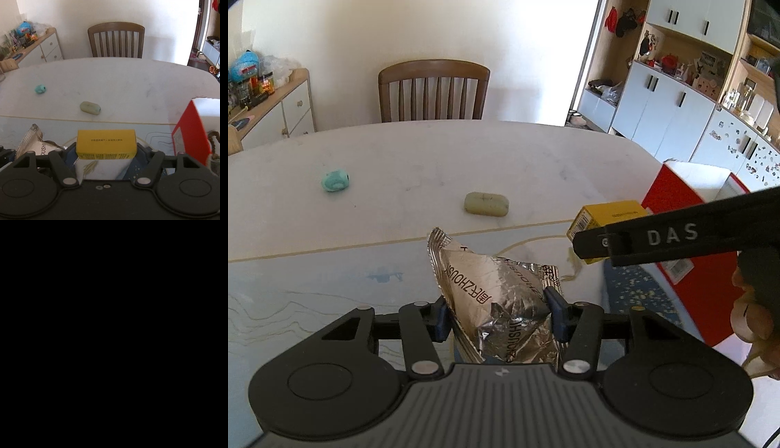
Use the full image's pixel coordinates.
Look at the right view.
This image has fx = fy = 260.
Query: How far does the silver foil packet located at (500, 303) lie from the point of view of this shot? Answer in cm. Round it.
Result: About 12 centimetres
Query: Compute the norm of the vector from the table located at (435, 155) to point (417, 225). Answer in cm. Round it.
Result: About 15 centimetres
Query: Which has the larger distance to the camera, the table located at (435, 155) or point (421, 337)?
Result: The table located at (435, 155)
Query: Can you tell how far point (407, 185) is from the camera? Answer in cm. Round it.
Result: About 31 centimetres
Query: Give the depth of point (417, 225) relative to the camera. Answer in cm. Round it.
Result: About 27 centimetres
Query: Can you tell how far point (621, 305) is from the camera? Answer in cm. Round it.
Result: About 24 centimetres
